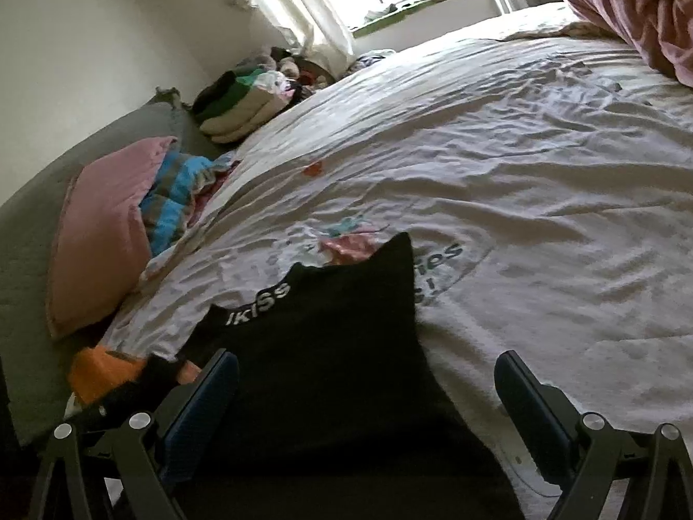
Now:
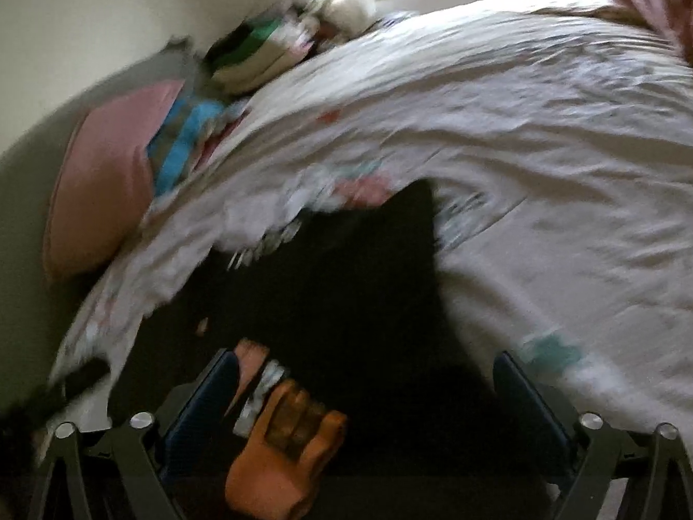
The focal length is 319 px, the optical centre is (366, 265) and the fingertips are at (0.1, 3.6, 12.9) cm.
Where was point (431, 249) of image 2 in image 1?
[409, 305]
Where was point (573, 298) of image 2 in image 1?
[543, 340]
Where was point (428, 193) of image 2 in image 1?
[405, 249]
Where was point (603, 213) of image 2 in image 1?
[573, 251]
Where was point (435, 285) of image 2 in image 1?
[413, 339]
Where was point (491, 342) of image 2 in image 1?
[466, 389]
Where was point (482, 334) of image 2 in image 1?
[458, 381]
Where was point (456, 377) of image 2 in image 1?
[438, 415]
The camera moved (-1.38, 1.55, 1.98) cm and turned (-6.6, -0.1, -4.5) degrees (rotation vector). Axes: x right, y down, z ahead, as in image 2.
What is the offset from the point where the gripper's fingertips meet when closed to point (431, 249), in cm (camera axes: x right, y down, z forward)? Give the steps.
Match in image 1: (409, 305)
Lens distortion: small
Corrected for the turn = (409, 305) rotated by (6.6, 0.1, 4.5) degrees = (407, 271)
Disparity in x = 407 - 431 = -24 px
Pixels from centre = 407 - 366 = 41 px
Depth = (focal length * move right - pixels from centre * move ahead) / disparity = (319 * (-1.38) - 41 * 1.98) / (-24) = (-440.22 - 81.18) / (-24) = -521.4 / (-24) = 21.7 cm
Right of the camera = (x - centre x) * depth / focal length = (431 - 366) * 21.7 / 319 = 4.4 cm
Down from the camera = (y - centre y) * depth / focal length = (249 - 265) * 21.7 / 319 = -1.1 cm
Offset = (right, down, depth) - fingertips = (4.4, -1.1, 21.7) - (0.1, 3.6, 12.9) = (4.3, -4.7, 8.8) cm
Between the fingers? no
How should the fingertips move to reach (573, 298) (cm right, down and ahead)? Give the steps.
Match in image 1: (543, 340)
Lens distortion: too large to triangulate
Estimated depth: about 15.9 cm
Right of the camera: about 12.2 cm
Down from the camera: about 2.0 cm
Offset = (right, down, depth) - fingertips = (12.2, 2.0, 15.9) - (0.1, 3.6, 12.9) = (12.1, -1.6, 3.0) cm
Between the fingers? no
